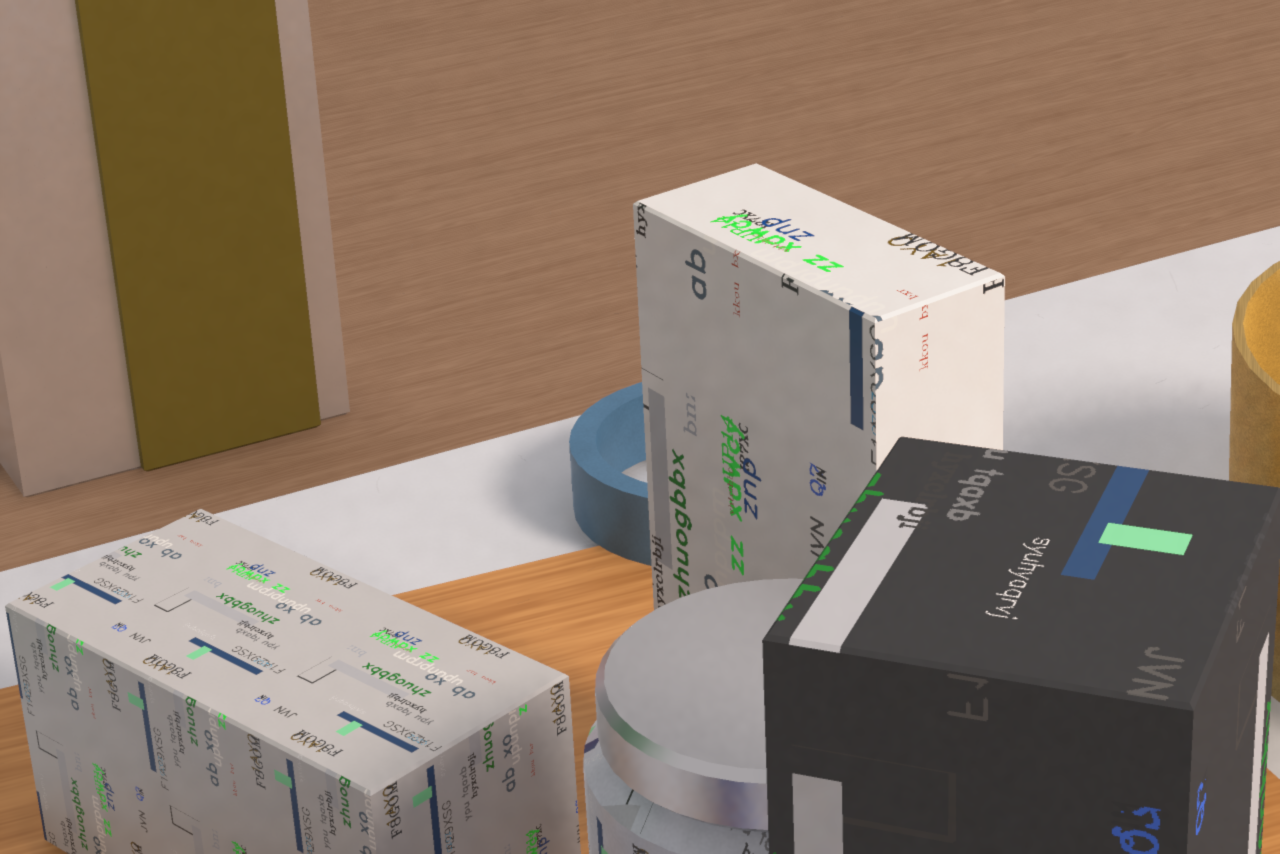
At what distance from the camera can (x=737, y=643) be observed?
0.606m

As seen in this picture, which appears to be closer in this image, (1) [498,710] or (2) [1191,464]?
(1) [498,710]

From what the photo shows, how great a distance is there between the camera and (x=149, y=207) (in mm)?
2750

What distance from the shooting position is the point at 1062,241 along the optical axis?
10.735 ft

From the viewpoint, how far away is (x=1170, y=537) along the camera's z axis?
476 mm

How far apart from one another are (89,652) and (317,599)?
5.9 cm

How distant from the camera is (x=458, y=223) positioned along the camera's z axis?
11.167 feet

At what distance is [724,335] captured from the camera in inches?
26.64

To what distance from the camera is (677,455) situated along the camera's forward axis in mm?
711

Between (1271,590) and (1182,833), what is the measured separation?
67 millimetres

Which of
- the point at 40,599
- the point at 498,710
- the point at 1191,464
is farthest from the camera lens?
the point at 1191,464

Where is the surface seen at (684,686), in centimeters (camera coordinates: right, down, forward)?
(0.9, 5.4, 59.2)

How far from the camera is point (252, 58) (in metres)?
2.740

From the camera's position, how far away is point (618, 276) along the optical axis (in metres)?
3.242

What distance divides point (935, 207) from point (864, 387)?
9.091 ft

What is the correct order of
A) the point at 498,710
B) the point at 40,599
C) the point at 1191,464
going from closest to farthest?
the point at 498,710 < the point at 40,599 < the point at 1191,464

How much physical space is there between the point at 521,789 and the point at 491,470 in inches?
10.80

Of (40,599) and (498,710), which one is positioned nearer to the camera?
(498,710)

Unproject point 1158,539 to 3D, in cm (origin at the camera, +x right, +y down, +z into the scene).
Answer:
(8.6, 1.9, 47.6)

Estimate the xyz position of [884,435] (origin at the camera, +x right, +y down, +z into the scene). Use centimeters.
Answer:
(5.5, 0.2, 63.9)

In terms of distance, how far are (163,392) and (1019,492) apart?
7.884 feet

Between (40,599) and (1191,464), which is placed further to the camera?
(1191,464)

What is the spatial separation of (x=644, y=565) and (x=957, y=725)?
442 millimetres
